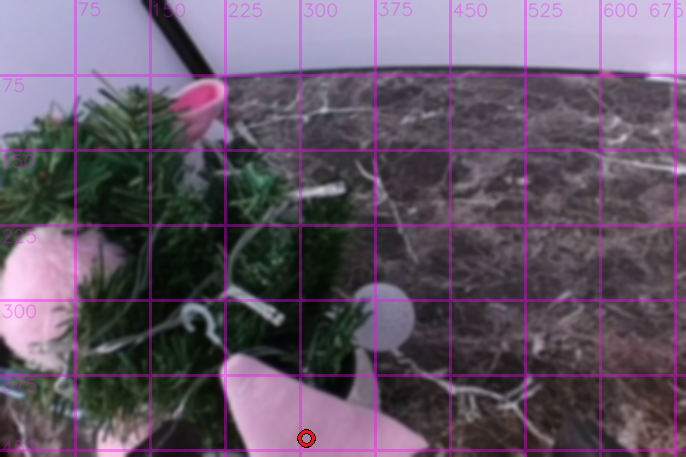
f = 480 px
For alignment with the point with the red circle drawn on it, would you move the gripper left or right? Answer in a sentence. With respect to the fingers, the point with the red circle drawn on it is located on the left.
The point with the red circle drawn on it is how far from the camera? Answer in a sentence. The camera sees the point with the red circle drawn on it at a depth of 7.1 inches.
